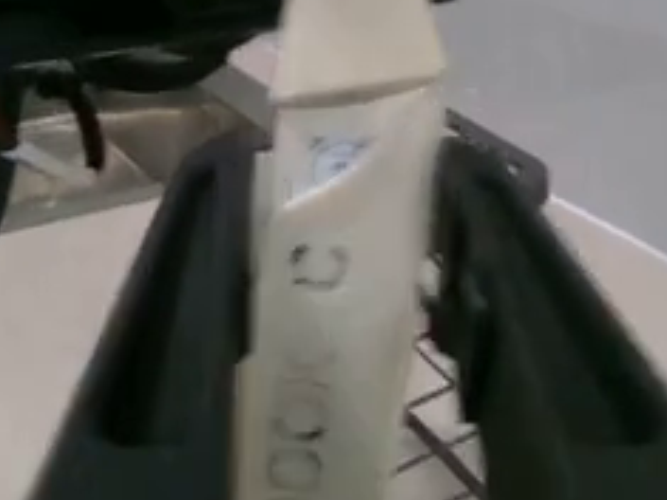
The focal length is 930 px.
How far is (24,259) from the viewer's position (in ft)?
2.259

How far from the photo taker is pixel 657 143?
73.9 centimetres

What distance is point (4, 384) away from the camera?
0.568 metres

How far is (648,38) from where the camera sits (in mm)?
717

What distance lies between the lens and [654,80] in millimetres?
723

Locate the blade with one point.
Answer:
(342,282)

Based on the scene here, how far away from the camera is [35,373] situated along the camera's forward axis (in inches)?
22.66

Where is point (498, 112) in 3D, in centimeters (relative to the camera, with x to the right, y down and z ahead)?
(15.8, -13.5, 91.4)

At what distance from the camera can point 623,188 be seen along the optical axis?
2.585 ft

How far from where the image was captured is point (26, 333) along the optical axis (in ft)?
2.010
